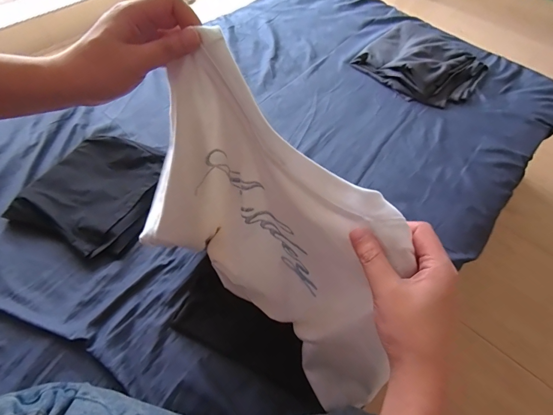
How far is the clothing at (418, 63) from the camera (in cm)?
97.1
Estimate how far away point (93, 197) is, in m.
0.682
